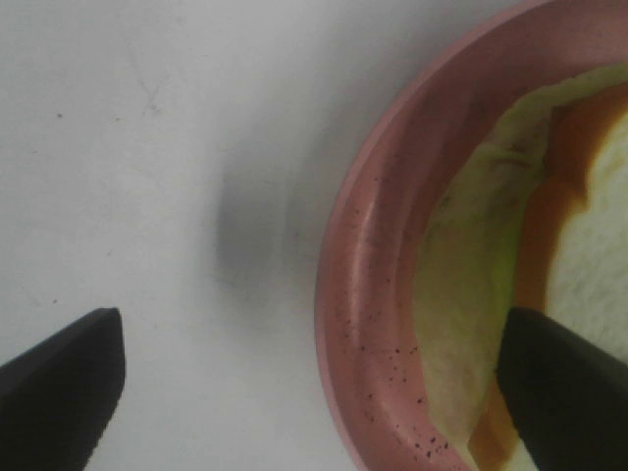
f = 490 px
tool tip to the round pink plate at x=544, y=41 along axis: 7 cm
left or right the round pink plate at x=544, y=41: right
